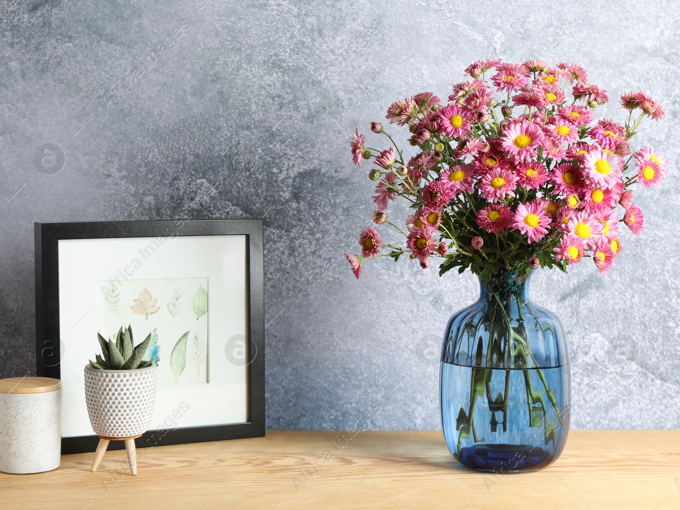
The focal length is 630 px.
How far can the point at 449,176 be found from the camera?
772 mm

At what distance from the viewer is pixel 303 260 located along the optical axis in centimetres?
102

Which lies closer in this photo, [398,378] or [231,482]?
[231,482]

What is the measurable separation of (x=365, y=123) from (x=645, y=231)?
19.4 inches

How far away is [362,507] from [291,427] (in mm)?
316

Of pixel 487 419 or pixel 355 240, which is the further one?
pixel 355 240

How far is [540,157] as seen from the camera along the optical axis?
0.76 m

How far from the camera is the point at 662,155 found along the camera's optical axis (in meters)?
1.04

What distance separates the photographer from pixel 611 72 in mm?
1026

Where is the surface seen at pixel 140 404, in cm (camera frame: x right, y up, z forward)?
(-26, -19, 82)

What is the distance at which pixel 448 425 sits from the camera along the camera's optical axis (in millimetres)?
851

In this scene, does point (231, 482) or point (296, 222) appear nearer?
point (231, 482)

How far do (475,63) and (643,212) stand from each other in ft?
1.40

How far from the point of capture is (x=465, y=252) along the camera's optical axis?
0.79 meters

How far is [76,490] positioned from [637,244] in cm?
91

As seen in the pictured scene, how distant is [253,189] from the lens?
101 cm

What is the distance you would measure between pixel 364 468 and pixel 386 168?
15.9 inches

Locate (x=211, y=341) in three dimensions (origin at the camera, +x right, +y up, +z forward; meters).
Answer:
(-0.19, -0.13, 0.93)

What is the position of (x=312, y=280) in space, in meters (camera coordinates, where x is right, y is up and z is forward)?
(-0.04, -0.04, 1.02)

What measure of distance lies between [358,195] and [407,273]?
0.15 metres

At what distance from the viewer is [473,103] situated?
771 mm
